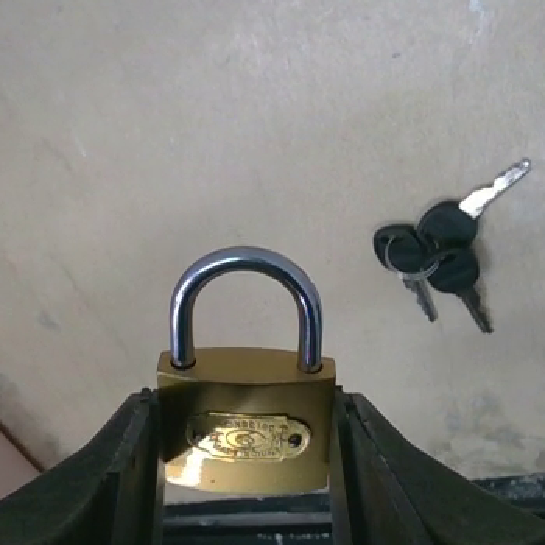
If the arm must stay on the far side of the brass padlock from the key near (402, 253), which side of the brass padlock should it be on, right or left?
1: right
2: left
2
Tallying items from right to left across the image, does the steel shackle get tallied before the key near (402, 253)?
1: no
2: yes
1
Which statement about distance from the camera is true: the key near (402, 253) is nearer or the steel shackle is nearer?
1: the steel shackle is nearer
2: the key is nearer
1
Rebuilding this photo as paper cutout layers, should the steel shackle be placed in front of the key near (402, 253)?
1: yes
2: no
1
